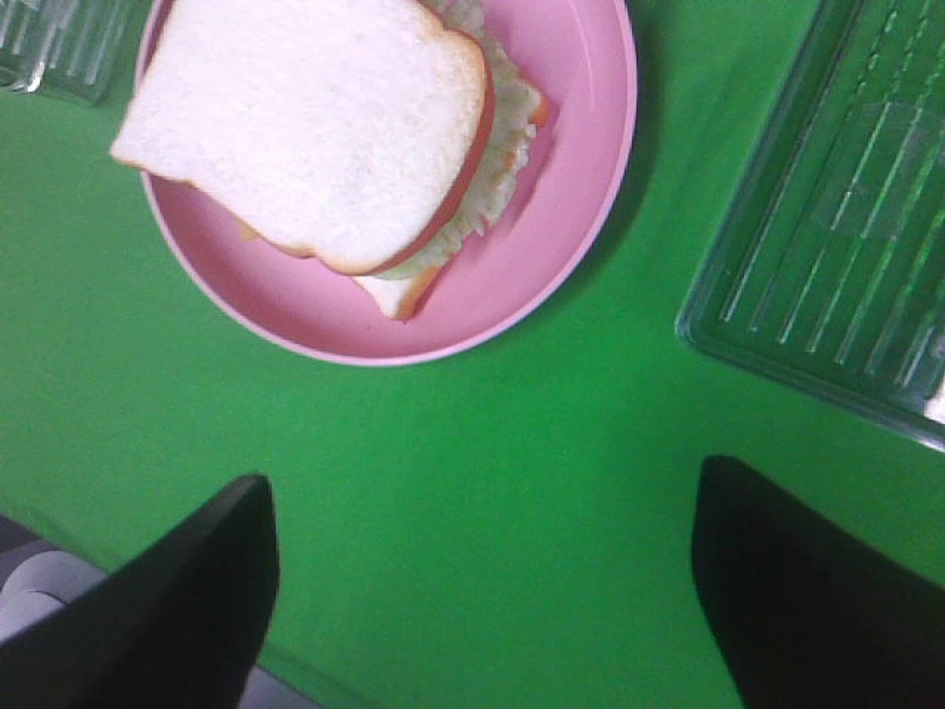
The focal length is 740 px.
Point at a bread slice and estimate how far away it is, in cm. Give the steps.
Location: (332, 118)
Opposite edges: (160, 43), (470, 178)
Span in the image = √((470 - 160)² + (178 - 43)²) = 338 px
True span ≈ 12.9 cm
Depth = focal length × true span / span in the image = 740 × 12.9 / 338 = 28.2 cm
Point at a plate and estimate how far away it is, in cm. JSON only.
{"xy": [572, 45], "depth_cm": 29.1}
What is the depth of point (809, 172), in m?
0.28
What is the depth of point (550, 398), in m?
0.31
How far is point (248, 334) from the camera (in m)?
0.34
